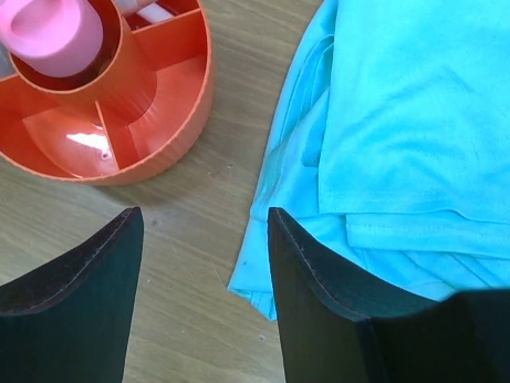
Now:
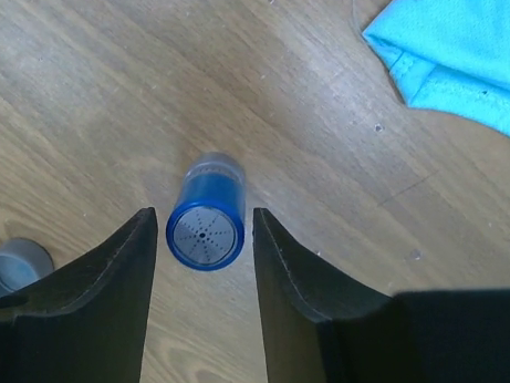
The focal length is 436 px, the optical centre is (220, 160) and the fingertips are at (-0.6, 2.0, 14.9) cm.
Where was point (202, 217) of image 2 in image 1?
out of view
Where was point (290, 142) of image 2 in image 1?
[213, 365]
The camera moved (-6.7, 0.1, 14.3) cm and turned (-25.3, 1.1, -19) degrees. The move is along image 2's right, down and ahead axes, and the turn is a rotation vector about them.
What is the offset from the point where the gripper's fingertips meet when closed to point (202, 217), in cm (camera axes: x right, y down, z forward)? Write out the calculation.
Match in image 1: out of view, so can't triangulate
Depth ≈ 14.7 cm
Right of the camera = (x - centre x) * depth / focal length = (202 - 220) * 14.7 / 436 = -0.6 cm
Down from the camera = (y - centre y) * depth / focal length = (217 - 160) * 14.7 / 436 = 1.9 cm
Offset = (right, down, depth) - fingertips = (-0.6, 1.9, 14.7) - (-0.6, 2.0, 14.9) = (0.0, -0.1, -0.2) cm
Is that point where the fingertips would close? yes
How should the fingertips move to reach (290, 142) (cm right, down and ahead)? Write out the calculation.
Match in image 1: (213, 365)
Lens distortion: small
Corrected for the turn = (213, 365) rotated by (25.3, -1.1, 19) degrees = (176, 149)
Parallax in x = 176 - 290 = -114 px
Pixels from centre = 176 - 220 = -44 px
Depth = (focal length * move right - pixels from centre * move ahead) / parallax = (436 * (-6.7) - (-44) * 14.3) / (-114) = (-2921.2 - (-629.2)) / (-114) = -2292 / (-114) = 20.1 cm
Right of the camera = (x - centre x) * depth / focal length = (290 - 220) * 20.1 / 436 = 3.2 cm
Down from the camera = (y - centre y) * depth / focal length = (142 - 160) * 20.1 / 436 = -0.8 cm
Offset = (right, down, depth) - fingertips = (3.2, -0.8, 20.1) - (-0.6, 2.0, 14.9) = (3.8, -2.8, 5.2) cm
Is that point where the fingertips would close? no
